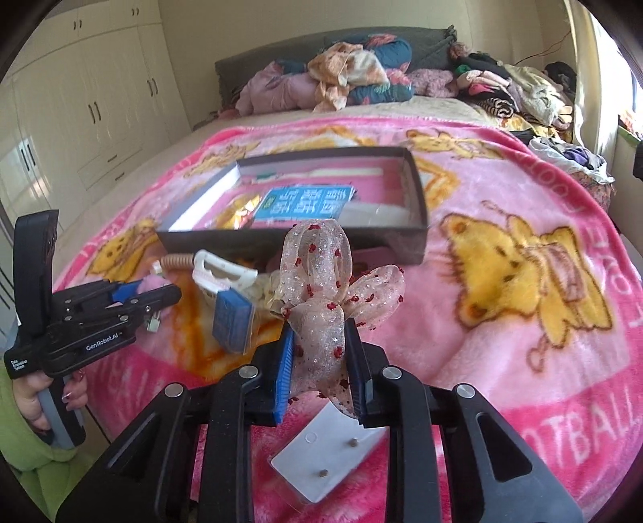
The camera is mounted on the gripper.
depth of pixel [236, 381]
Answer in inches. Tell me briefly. From the viewpoint of this photo, pixel [236, 381] is 3 inches away.
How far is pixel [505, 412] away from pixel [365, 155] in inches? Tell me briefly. Measured in 3D, the distance from pixel [505, 412] to pixel [365, 155] is 15 inches.
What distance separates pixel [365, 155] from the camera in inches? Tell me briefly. The camera sees pixel [365, 155] at a depth of 14 inches.
